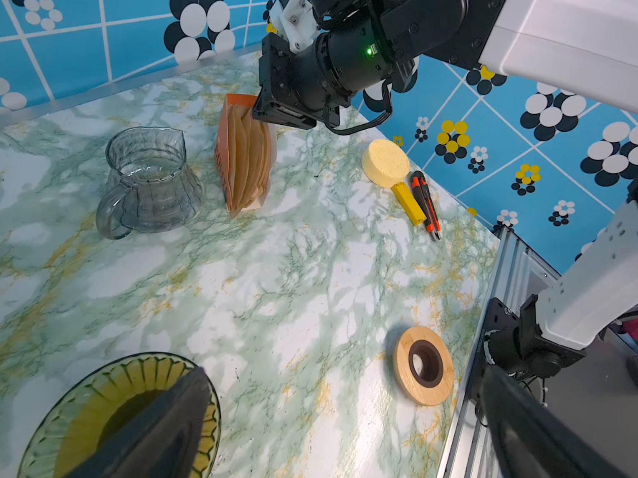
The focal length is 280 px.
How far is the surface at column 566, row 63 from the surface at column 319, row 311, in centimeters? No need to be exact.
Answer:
~37 centimeters
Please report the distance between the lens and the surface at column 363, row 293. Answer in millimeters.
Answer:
~456 millimeters
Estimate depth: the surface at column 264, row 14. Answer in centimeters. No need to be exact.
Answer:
~63 centimeters
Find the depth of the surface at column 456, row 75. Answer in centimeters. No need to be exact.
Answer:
~54 centimeters
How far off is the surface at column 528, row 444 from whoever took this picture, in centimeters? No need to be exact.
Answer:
~8 centimeters
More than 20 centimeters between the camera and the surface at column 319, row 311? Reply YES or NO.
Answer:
YES
